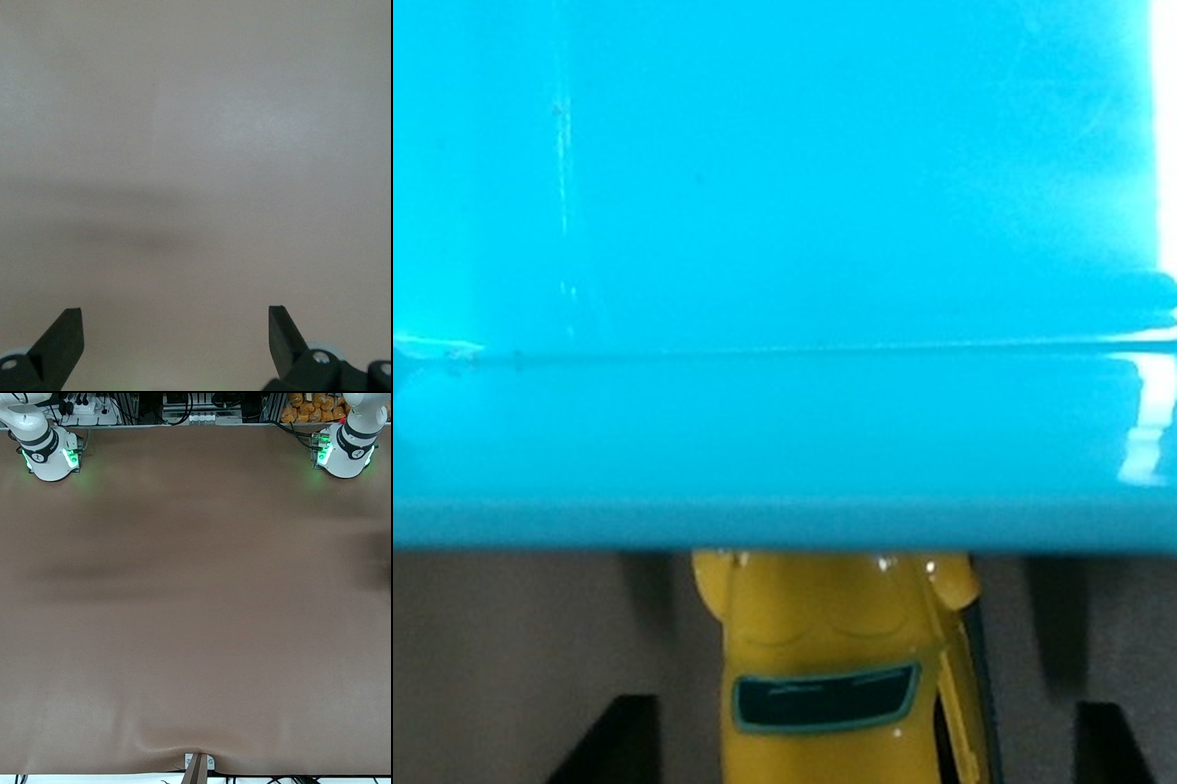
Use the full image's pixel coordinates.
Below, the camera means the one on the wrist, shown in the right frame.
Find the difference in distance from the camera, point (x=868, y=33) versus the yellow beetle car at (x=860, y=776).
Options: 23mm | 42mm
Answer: 23mm
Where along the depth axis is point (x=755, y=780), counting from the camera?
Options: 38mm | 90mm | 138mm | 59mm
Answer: 138mm
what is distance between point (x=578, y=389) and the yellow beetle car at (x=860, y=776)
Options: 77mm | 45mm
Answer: 77mm
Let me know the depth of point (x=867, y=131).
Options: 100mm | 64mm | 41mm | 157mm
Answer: 157mm
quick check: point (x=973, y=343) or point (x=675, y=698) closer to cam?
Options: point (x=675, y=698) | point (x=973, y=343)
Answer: point (x=973, y=343)
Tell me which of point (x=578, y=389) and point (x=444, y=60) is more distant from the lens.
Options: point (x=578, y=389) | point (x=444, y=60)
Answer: point (x=444, y=60)
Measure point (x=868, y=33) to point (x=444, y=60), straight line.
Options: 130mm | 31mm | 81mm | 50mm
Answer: 81mm
